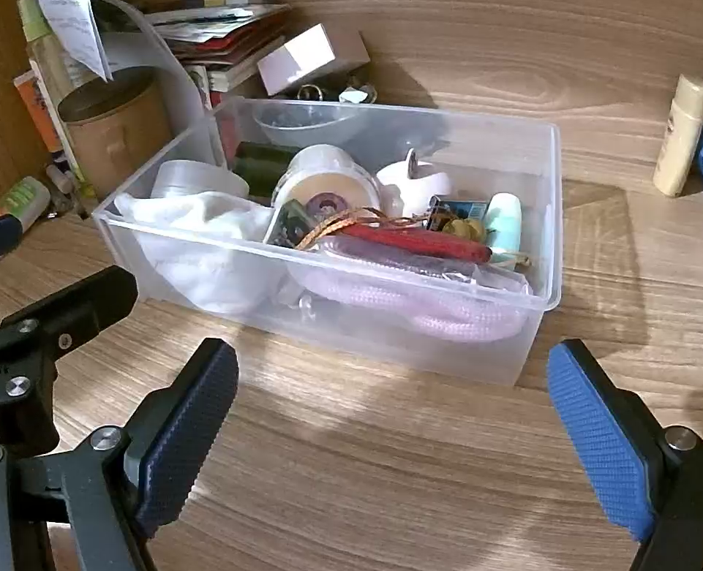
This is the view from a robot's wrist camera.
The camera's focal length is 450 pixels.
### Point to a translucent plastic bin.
(532, 327)

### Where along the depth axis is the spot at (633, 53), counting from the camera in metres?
Roughly 0.281 m

